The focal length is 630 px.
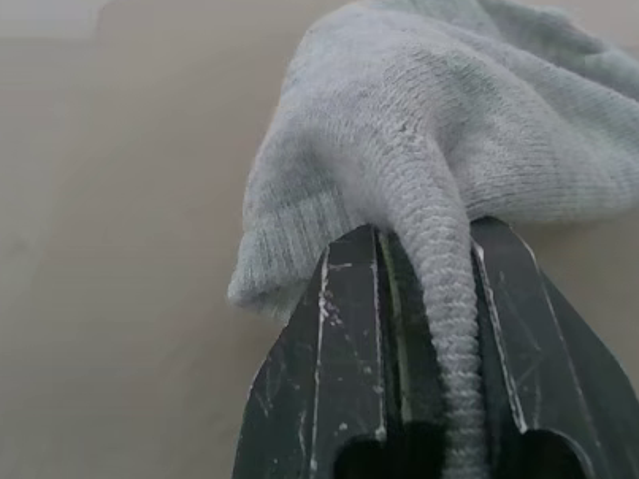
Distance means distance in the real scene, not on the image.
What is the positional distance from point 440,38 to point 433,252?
57 mm

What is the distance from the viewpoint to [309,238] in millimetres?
99

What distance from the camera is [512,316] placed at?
6.3 centimetres

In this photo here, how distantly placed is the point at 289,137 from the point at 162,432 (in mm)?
54

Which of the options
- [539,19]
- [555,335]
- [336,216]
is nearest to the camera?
[555,335]

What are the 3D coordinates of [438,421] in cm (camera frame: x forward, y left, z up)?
(6.0, -1.1, -1.7)

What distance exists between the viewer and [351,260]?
0.071m

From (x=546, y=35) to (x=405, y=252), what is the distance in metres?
0.091

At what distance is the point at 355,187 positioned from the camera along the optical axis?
0.291 feet

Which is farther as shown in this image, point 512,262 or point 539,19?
point 539,19

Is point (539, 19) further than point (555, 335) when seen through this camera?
Yes

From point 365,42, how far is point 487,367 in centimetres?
6.6

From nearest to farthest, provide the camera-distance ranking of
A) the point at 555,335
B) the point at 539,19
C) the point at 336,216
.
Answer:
the point at 555,335
the point at 336,216
the point at 539,19

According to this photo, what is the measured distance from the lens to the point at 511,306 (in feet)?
0.209

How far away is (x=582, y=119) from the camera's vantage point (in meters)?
0.123

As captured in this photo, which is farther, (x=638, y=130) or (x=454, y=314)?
(x=638, y=130)

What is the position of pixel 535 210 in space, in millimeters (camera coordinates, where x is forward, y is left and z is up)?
(103, -36, 5)

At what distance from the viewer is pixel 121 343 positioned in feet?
0.382

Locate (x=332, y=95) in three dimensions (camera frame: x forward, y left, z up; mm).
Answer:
(94, -2, 22)

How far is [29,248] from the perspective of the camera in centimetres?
12.7

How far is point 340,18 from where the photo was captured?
0.396 ft

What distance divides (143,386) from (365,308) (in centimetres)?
6.2
